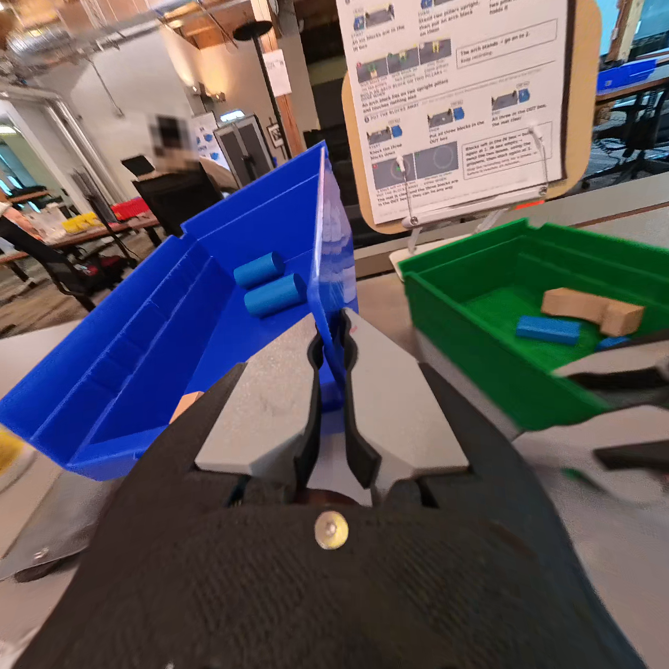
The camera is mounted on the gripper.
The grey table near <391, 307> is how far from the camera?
Around 48.5 centimeters.
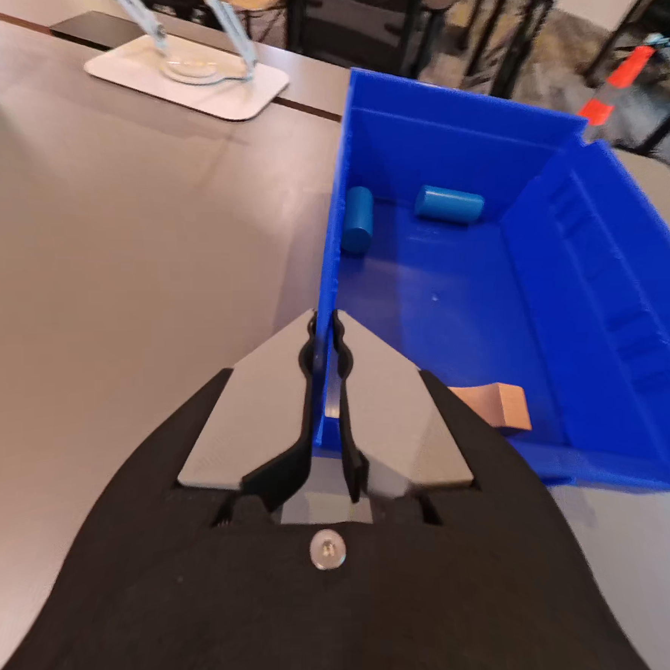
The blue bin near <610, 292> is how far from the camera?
Around 21.9 centimeters.
